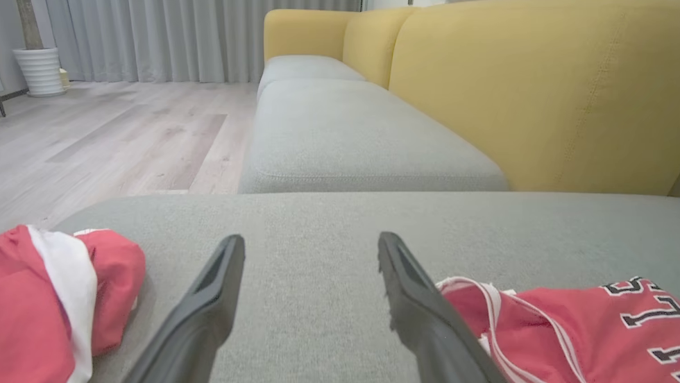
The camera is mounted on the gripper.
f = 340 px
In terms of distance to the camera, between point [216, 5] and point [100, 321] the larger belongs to point [216, 5].
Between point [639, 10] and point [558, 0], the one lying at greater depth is point [558, 0].
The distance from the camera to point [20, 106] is 234.1 cm.
